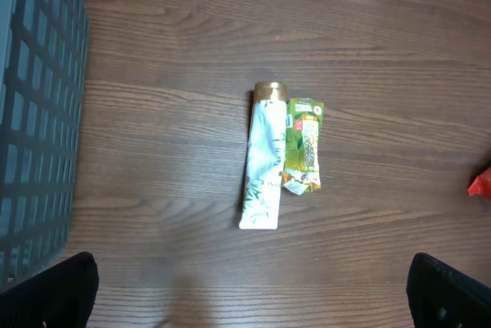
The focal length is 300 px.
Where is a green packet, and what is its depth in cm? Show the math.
Location: (302, 181)
Edges: (300, 194), (305, 99)
Span in the image = √((305 − 300)² + (194 − 99)²) = 95 px
True span ≈ 14.0 cm
Depth = focal length × true span / span in the image = 300 × 14.0 / 95 = 44.2 cm
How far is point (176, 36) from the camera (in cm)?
44.1
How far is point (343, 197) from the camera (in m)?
0.482
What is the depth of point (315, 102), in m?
0.439
